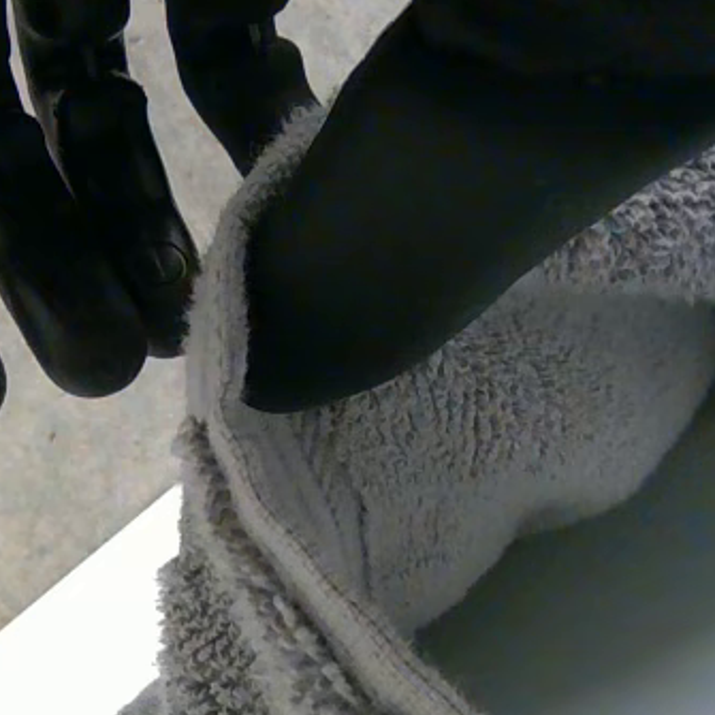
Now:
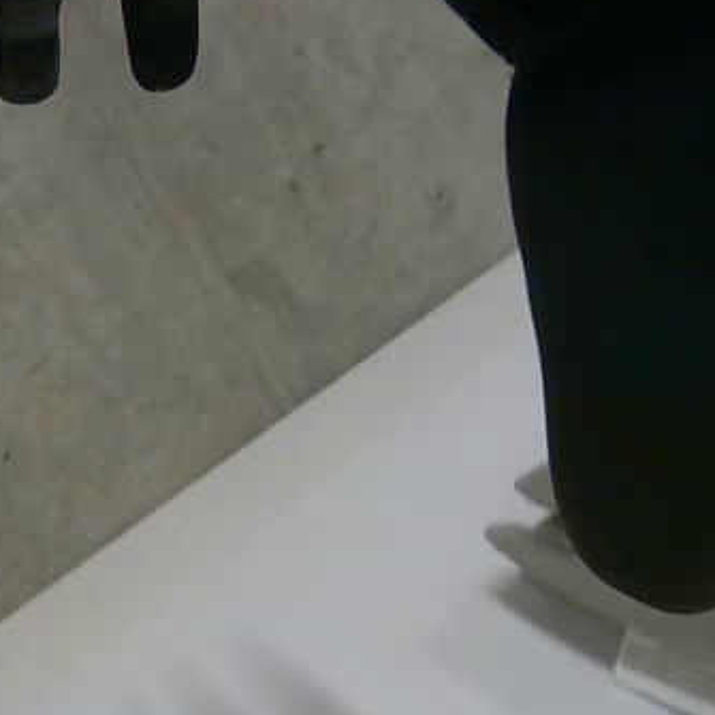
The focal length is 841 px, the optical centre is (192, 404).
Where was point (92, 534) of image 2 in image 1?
[133, 499]
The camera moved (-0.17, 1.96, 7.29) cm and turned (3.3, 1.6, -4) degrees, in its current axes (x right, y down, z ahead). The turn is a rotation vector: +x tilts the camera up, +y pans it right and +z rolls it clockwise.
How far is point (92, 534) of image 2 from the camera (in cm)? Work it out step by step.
Same point in image 1: (133, 499)
Lens distortion: small
Without the rotation = (133, 499) rotated by (-3.3, -1.6, 4) degrees = (101, 543)
Shift in x = 101 - 92 = 9 px, too small to triangulate
Depth by eye: about 64.5 cm
